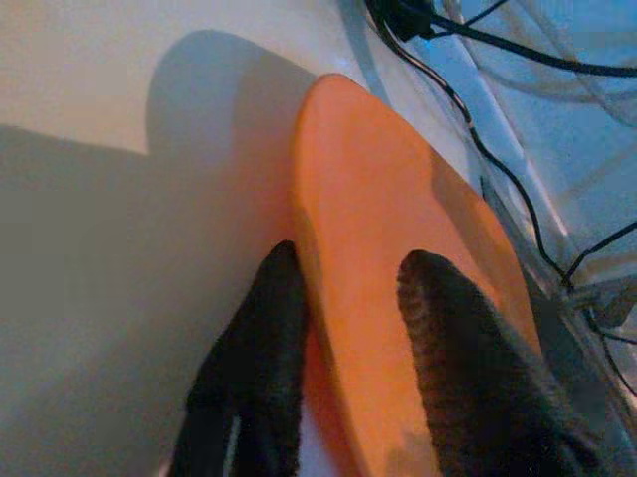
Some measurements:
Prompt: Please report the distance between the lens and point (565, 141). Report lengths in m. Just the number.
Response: 0.419

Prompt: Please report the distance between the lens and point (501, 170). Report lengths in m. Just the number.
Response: 0.433

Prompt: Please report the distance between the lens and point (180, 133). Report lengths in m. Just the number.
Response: 0.107

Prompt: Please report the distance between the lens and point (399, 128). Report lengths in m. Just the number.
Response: 0.207

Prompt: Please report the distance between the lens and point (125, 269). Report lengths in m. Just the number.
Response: 0.083

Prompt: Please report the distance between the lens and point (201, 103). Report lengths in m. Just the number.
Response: 0.118

